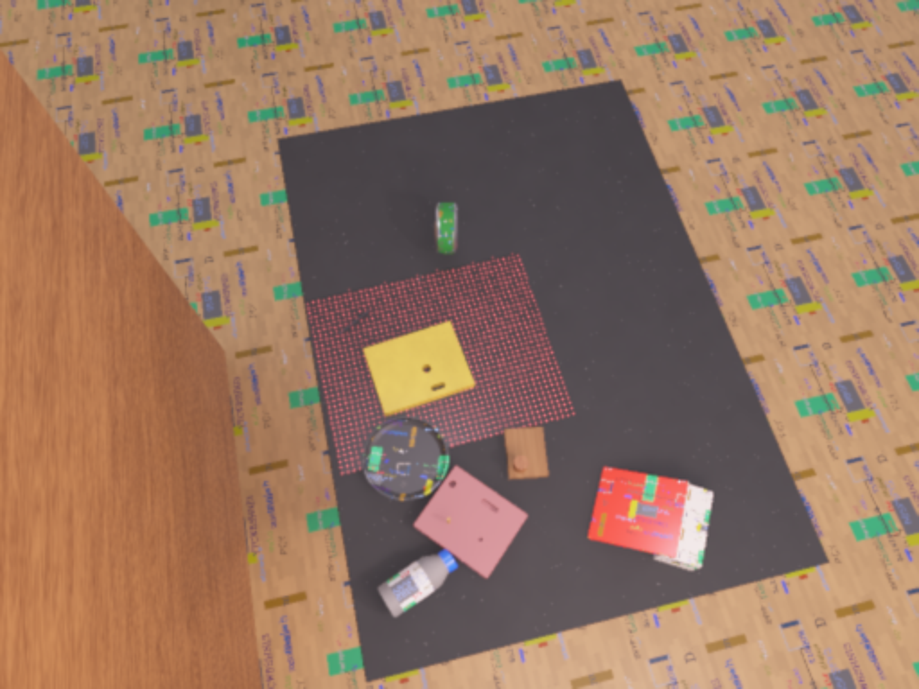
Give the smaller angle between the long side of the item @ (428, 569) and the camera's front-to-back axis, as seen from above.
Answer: ~55°
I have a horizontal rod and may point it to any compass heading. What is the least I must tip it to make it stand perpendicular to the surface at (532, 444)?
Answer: ~90°
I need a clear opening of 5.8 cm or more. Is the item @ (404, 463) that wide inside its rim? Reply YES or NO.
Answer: YES
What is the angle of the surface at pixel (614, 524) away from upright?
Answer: ~67°
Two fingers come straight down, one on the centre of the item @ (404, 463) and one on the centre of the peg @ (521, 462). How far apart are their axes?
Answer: ~17.4 cm
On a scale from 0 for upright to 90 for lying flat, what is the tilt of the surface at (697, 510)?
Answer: ~90°
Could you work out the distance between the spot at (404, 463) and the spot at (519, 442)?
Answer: ~17.9 cm
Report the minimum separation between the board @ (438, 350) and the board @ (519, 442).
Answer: ~8.7 cm
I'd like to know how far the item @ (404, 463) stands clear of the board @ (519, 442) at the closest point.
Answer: ~8.9 cm
